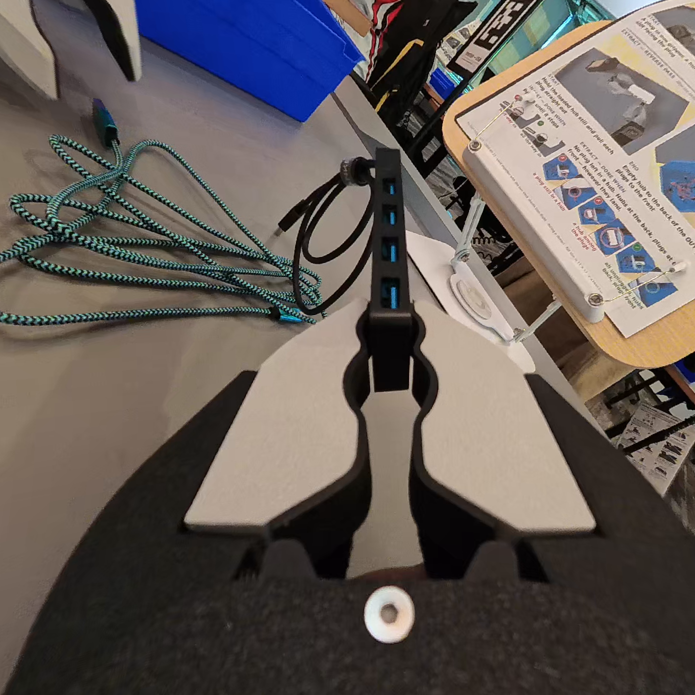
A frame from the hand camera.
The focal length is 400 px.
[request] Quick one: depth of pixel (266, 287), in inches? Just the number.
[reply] 10.8
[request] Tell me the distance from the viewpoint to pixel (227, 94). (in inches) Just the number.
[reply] 16.2
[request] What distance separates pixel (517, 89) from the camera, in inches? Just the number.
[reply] 15.7
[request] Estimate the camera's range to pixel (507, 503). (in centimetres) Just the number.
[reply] 6.4
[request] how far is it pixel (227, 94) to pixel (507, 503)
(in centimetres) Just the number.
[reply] 46.7
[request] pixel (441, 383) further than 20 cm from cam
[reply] no
